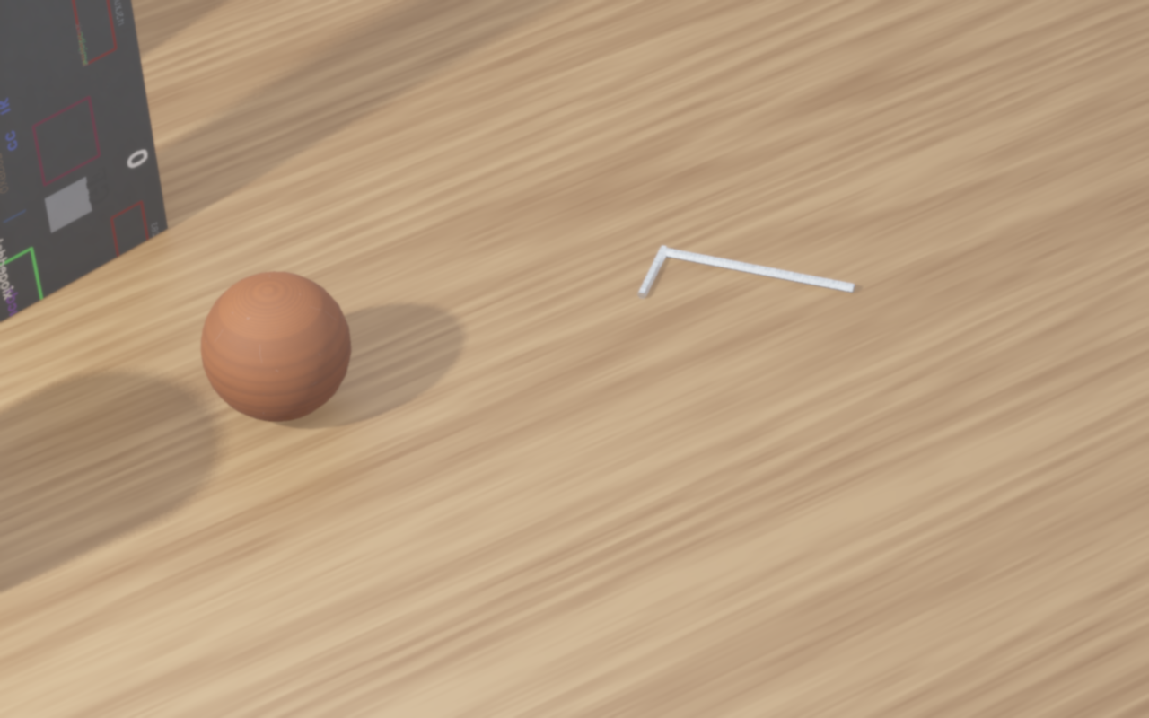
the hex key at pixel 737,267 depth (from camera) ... 128 cm
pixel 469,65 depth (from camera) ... 139 cm
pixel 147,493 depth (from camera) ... 121 cm
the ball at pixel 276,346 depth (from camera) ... 119 cm
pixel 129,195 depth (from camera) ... 129 cm
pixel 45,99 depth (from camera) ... 124 cm
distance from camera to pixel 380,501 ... 120 cm
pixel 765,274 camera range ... 128 cm
